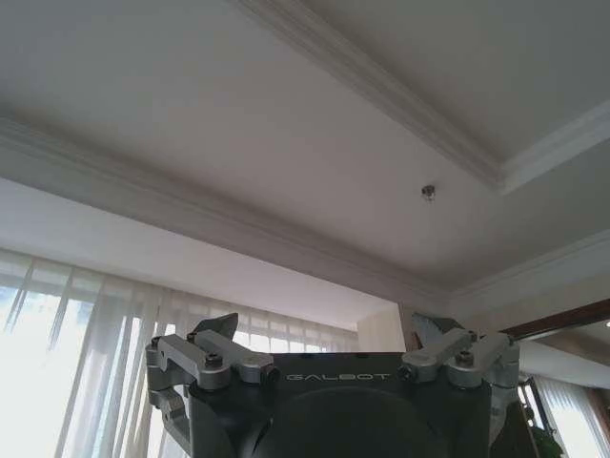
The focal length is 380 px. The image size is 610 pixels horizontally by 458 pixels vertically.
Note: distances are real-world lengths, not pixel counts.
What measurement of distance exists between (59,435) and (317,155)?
1862mm

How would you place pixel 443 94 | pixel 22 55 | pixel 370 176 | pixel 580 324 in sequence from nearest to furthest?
1. pixel 22 55
2. pixel 443 94
3. pixel 370 176
4. pixel 580 324

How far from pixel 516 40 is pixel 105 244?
1993 millimetres

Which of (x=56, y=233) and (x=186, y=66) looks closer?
(x=186, y=66)

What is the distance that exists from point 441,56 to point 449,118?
0.332 meters

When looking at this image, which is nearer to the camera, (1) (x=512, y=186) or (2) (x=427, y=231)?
(1) (x=512, y=186)

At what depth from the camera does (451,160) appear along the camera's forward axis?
5.672ft

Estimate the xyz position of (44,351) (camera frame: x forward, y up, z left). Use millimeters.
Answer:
(1944, -615, 1376)

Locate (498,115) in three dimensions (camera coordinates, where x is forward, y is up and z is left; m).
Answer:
(1.693, 0.536, -0.865)

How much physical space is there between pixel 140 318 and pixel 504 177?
2260 mm

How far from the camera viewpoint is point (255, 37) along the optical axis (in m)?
1.238

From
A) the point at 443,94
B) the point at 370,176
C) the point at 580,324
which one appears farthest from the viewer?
the point at 580,324

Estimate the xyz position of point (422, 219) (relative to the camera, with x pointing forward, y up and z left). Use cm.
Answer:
(216.8, 8.1, -66.6)

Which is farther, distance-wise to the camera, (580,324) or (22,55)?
(580,324)

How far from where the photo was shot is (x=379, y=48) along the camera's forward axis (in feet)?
4.574

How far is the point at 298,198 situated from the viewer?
77.00 inches

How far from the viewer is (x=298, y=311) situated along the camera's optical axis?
2.737 meters

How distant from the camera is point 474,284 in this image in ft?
9.527

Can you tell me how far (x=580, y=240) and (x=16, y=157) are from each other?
10.069 feet

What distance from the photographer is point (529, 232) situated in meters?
2.315

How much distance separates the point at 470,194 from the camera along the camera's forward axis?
1.980m

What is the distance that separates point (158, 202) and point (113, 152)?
28.4 cm

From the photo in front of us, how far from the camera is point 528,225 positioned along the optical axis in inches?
88.74
